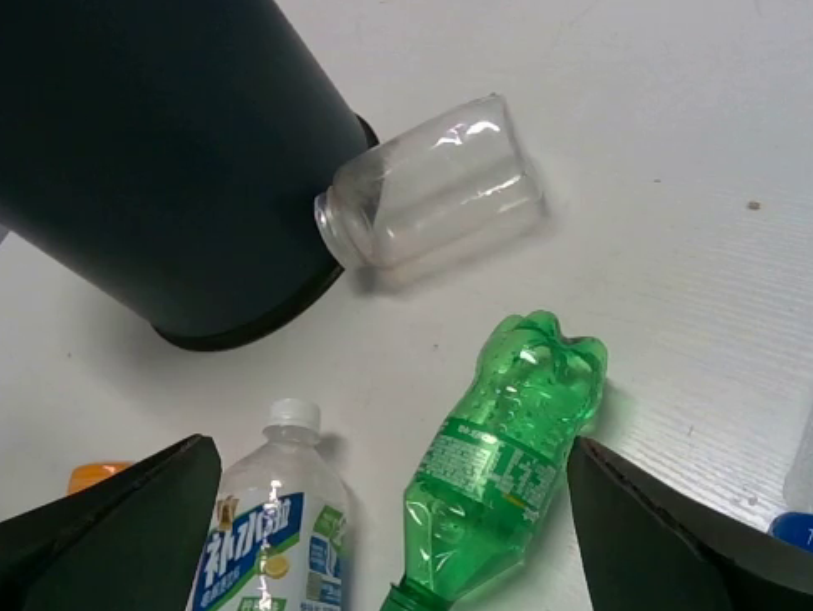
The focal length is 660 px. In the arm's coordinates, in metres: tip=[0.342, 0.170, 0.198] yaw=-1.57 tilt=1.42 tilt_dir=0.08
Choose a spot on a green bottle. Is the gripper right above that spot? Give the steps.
Green bottle: pixel (512, 464)
Spot straight below the gripper: (584, 602)
Error right in the picture ~ -0.012 m
Error up in the picture ~ 0.049 m
Picture right, in the arm's axes = (cos(yaw), sin(yaw)) = (cos(-1.57), sin(-1.57)) = (0.001, -1.000)
Picture up, in the arm's axes = (-sin(yaw), cos(yaw)) = (1.000, 0.001)
Move = error right * picture right + error up * picture up = -0.012 * (0.001, -1.000) + 0.049 * (1.000, 0.001) = (0.049, 0.012) m
Goal = tip + move = (0.342, 0.170) + (0.049, 0.012) = (0.391, 0.182) m
Length of the move = sqrt(0.049**2 + 0.012**2) = 0.050 m
Lined up (within 0.02 m)? 0.050 >= 0.02, so no
